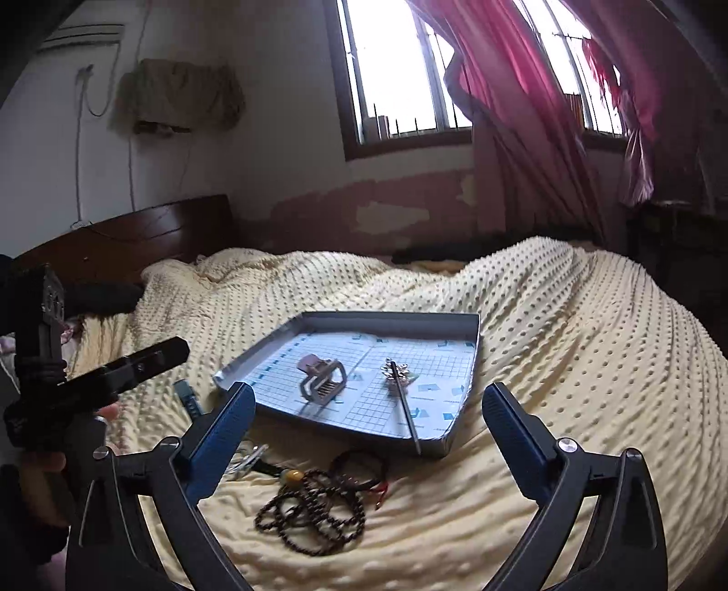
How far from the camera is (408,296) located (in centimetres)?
53.9

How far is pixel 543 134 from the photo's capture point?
79.6 cm

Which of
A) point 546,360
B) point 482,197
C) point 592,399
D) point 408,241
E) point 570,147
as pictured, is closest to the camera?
point 592,399

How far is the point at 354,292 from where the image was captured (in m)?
0.70

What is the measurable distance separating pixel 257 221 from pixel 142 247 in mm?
760

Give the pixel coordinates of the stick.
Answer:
(405, 405)

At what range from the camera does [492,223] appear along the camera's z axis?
3.563 feet

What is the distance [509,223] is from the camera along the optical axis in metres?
1.07

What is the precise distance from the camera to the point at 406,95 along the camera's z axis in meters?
1.14

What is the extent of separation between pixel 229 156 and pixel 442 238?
146.9cm

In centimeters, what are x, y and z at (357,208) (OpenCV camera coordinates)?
(-4.1, -50.4, 137.4)

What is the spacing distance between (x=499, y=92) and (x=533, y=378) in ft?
4.00

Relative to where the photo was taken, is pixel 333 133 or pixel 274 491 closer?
pixel 274 491

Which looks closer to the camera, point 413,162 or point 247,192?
point 413,162

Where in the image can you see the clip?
(323, 382)

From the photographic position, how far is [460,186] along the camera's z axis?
1.15 metres

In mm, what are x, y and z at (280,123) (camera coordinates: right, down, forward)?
(-500, -1065, 1320)

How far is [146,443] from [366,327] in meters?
0.40

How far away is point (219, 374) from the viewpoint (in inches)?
14.98
